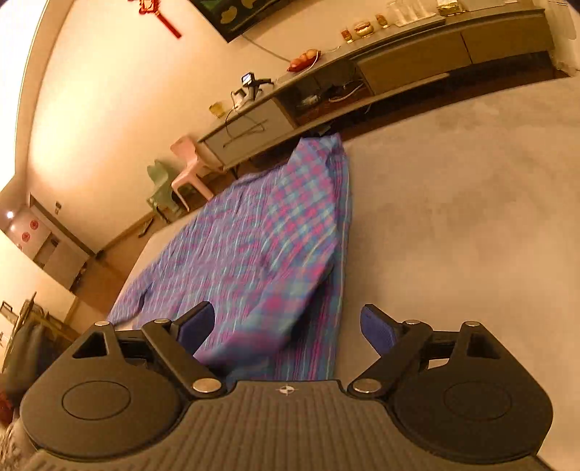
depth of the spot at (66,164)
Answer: Somewhere near 244 cm.
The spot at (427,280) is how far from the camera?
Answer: Roughly 18 cm.
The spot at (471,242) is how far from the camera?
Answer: 18 cm from the camera.
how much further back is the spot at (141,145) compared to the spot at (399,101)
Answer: Roughly 83 cm farther from the camera.
